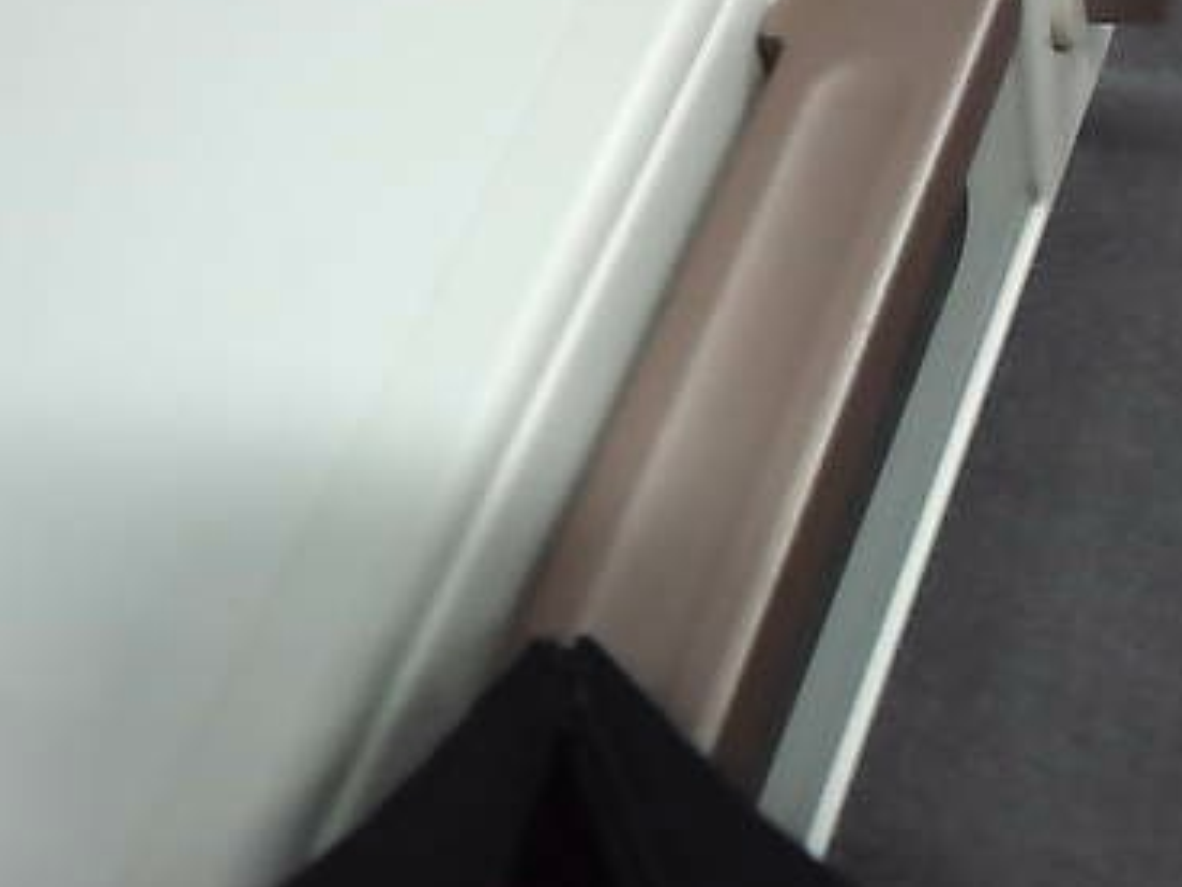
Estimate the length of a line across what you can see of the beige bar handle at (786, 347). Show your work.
Real span ≈ 2.6 cm
Edge pixels: (665, 300), (895, 390)
Span in the image = √((895 - 665)² + (390 - 300)²) = 247 px
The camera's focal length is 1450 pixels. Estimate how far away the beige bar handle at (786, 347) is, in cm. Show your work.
Distance = focal length × real span / span in the image = 1450 × 2.6 / 247 = 15.3 cm
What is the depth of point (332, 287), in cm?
15.8
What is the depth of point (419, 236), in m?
0.157
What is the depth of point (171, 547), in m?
0.148
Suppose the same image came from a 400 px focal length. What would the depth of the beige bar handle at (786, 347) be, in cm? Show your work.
Distance = focal length × real span / span in the image = 400 × 2.6 / 247 = 4.2 cm
